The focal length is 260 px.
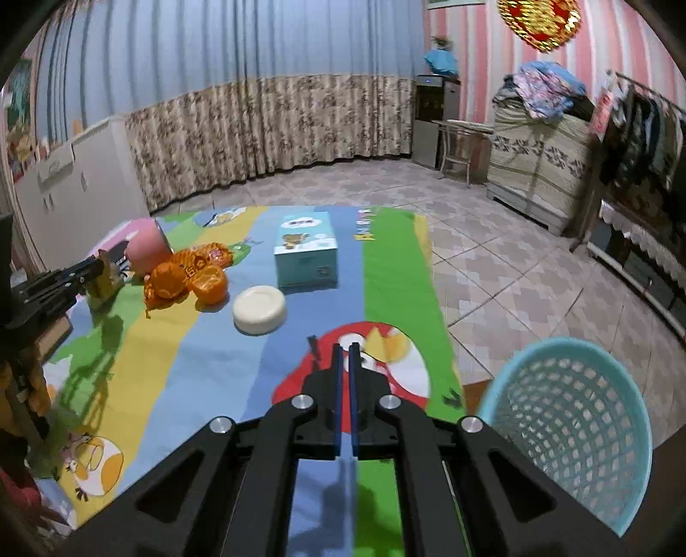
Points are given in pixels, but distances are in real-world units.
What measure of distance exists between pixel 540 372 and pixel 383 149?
111.32 inches

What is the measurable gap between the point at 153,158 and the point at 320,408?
241.6 cm

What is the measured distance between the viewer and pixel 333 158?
247.5 cm

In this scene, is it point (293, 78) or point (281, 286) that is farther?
point (293, 78)

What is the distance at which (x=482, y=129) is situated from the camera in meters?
1.777

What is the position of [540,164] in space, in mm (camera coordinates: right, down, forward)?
(1331, -795, 1296)

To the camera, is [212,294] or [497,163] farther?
[497,163]

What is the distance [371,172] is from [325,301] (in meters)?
2.253

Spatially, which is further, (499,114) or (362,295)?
(499,114)

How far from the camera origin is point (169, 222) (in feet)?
1.566

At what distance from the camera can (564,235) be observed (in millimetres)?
1416

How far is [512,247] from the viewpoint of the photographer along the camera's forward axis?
1.269 metres

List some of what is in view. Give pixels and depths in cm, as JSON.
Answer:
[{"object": "tissue box", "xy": [305, 249], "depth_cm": 28.4}]

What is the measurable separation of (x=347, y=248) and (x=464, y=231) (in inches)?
49.65

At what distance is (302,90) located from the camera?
6.255 ft

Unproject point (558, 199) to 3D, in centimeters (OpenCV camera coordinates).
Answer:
(144.4, -55.3, 128.3)

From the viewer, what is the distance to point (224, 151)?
1.909 metres

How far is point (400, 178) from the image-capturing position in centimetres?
212.3
